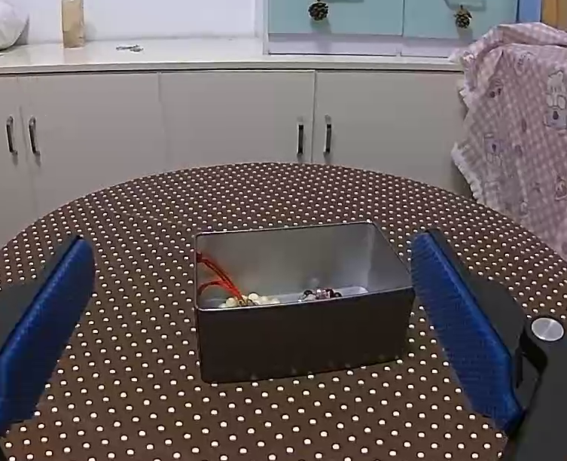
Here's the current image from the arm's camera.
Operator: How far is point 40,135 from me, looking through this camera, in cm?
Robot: 104.8cm.
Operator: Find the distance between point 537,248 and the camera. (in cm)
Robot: 43.9cm.
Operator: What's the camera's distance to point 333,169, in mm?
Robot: 627mm.
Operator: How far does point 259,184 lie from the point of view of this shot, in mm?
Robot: 584mm.
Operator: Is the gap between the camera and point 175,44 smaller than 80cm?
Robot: No.
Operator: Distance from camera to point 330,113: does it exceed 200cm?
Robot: No.
